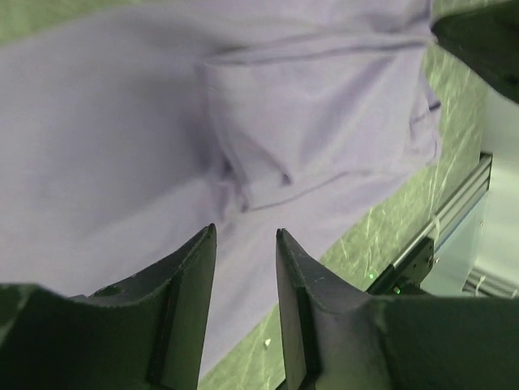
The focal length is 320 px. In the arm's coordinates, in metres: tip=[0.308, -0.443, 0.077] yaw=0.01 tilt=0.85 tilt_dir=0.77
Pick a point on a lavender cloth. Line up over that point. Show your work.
Lavender cloth: pixel (157, 122)
Spot straight below the gripper: (187, 200)
Error right in the picture ≈ -0.015 m
Error up in the picture ≈ 0.048 m
Picture right, in the arm's axes = (cos(yaw), sin(yaw)) = (cos(0.01), sin(0.01)) = (1.000, 0.010)
Picture up, in the arm's axes = (-sin(yaw), cos(yaw)) = (-0.010, 1.000)
Move = error right * picture right + error up * picture up = -0.015 * (1.000, 0.010) + 0.048 * (-0.010, 1.000) = (-0.015, 0.048) m
New position = tip + move = (0.308, -0.443) + (-0.015, 0.048) = (0.293, -0.395) m
Length of the move = sqrt((-0.015)^2 + 0.048^2) = 0.050 m
Lined up before the move (within 0.02 m)? 0.050 >= 0.02, so no
